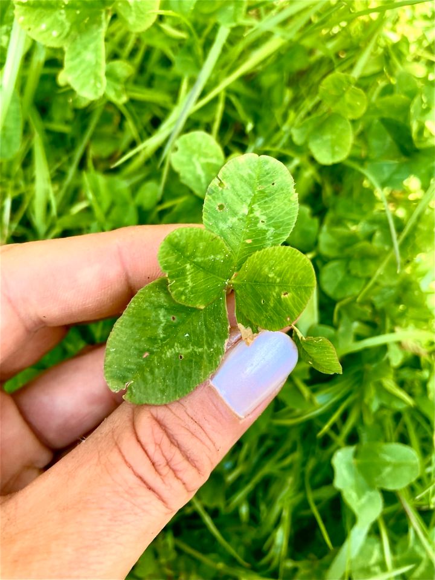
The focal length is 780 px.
Prompt: In terms of distance to the camera, which is greater: the green clover leaf at (202, 284) or pixel (226, 61)?
Response: Pixel (226, 61)

Prompt: How far away does the broad green leaf at (164, 345) sit from the point where this was shot? [cm]
Response: Roughly 15.2 cm

Prompt: Tell me how far into the scene pixel (242, 220) sits, measured from the camera. [cm]
Response: Roughly 15.0 cm

Prompt: Which lies at the greater depth: pixel (409, 273) or pixel (188, 463)?
Response: Pixel (409, 273)

Prompt: how far is the green clover leaf at (202, 284) from the broad green leaf at (164, 345) in real life
[cm]
Response: Roughly 1.4 cm

Prompt: How far is pixel (226, 61) to pixel (409, 273)? [cm]
Response: Roughly 7.1 cm

Prompt: Work out how far pixel (188, 463) is from pixel (242, 220). [cm]
Response: Roughly 5.1 cm

